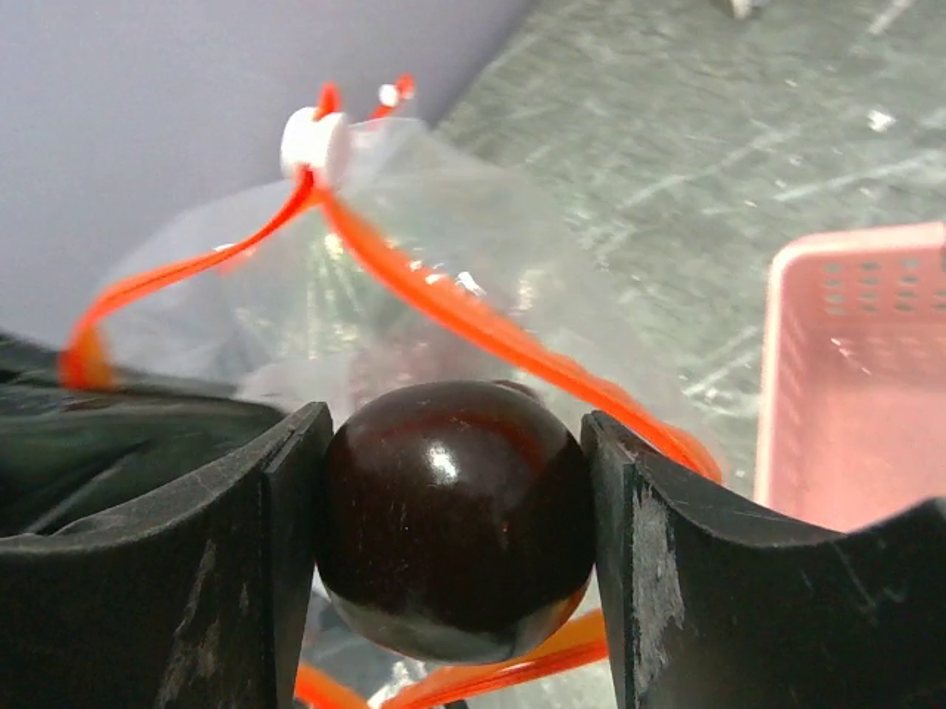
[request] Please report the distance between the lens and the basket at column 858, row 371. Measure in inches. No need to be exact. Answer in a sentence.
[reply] From the lens, the basket at column 858, row 371 is about 12 inches away.
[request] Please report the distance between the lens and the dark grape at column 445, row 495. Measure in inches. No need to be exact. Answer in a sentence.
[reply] From the lens, the dark grape at column 445, row 495 is about 4 inches away.
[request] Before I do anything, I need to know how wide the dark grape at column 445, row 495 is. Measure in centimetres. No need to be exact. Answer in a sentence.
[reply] The breadth of the dark grape at column 445, row 495 is about 6 centimetres.
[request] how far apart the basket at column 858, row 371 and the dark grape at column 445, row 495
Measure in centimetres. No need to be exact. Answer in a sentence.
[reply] The real-world distance between the basket at column 858, row 371 and the dark grape at column 445, row 495 is approximately 28 centimetres.
